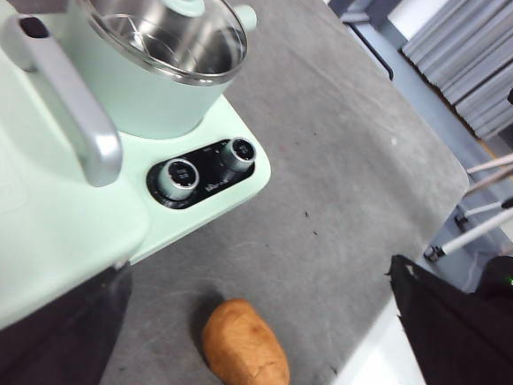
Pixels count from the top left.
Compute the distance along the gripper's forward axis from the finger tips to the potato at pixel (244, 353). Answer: 15.5 cm
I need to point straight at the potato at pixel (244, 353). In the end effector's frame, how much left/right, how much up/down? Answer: 1.6 cm left, 18.5 cm down
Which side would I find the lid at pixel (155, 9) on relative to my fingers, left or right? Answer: left
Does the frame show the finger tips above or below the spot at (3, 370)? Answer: above
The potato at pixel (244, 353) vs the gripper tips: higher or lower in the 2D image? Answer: lower
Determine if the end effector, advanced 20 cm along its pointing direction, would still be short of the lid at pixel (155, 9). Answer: yes
